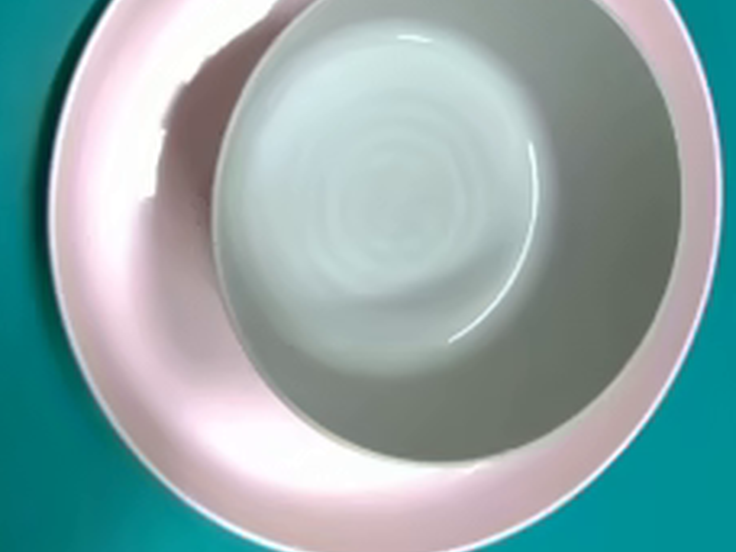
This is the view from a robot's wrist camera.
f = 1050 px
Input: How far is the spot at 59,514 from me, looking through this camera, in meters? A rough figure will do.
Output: about 0.27 meters
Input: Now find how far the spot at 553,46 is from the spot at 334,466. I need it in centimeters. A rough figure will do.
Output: about 13 centimeters
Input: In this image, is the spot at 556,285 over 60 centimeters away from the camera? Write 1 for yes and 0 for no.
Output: 0
